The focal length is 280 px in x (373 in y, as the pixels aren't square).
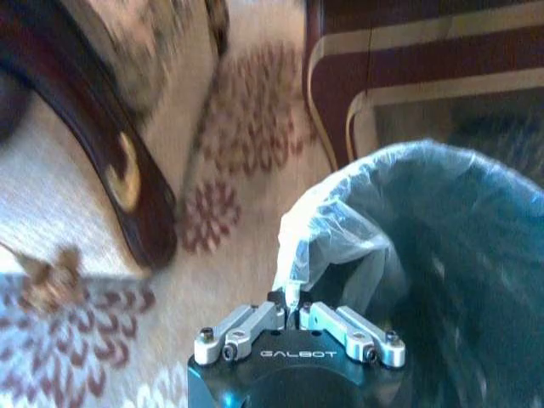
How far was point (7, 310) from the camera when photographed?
0.82 m

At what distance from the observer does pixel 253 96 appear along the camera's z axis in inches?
43.71

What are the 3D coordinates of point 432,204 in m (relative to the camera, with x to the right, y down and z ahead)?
(0.131, -0.001, 0.230)

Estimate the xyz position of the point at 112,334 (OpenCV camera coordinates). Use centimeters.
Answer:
(-44.5, 26.3, 73.9)

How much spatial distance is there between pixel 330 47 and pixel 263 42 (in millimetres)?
874

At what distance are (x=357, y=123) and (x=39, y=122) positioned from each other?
1.943 ft

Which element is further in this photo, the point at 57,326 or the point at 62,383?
the point at 57,326

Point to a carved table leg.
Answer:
(335, 110)

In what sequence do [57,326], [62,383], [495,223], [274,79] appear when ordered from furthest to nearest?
[274,79]
[57,326]
[62,383]
[495,223]

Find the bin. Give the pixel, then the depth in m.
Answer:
(443,255), 0.236 m

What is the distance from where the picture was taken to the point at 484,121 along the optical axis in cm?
85.8

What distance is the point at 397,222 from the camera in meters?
0.24

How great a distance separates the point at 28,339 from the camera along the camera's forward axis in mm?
772

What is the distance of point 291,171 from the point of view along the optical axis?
0.91 meters

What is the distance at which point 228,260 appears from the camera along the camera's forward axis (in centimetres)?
78.7

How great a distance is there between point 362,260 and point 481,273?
0.340ft

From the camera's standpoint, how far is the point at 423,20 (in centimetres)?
43.2

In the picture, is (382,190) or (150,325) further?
(150,325)

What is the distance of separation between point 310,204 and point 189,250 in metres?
0.69
